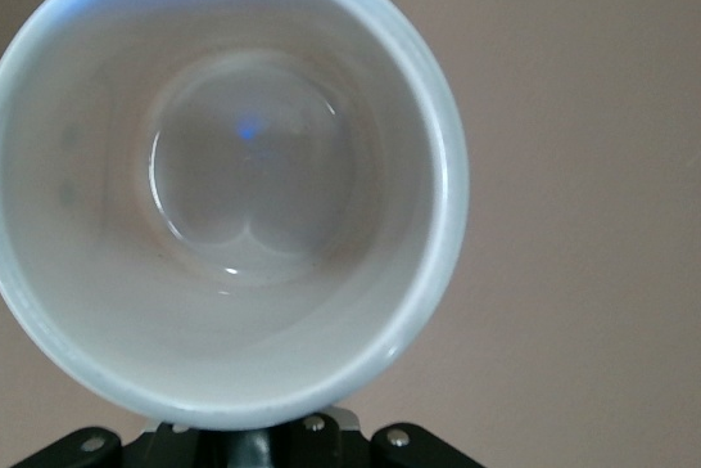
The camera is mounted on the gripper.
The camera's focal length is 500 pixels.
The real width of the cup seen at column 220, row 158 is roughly 10.6cm.
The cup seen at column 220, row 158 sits 18.2cm from the camera.
